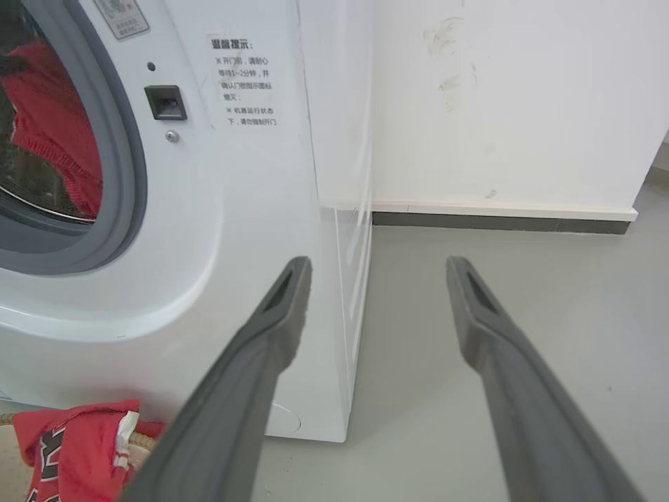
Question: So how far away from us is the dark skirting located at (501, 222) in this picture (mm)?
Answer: about 880 mm

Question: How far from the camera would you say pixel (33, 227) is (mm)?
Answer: about 420 mm

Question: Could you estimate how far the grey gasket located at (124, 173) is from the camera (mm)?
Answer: about 279 mm

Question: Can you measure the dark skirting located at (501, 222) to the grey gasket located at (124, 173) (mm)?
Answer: about 855 mm

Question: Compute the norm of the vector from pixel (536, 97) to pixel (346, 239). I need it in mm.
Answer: about 597 mm

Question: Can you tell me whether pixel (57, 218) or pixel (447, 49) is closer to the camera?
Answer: pixel (57, 218)

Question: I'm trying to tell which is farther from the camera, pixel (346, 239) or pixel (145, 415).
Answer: pixel (145, 415)

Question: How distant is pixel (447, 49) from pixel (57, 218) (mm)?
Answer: about 715 mm

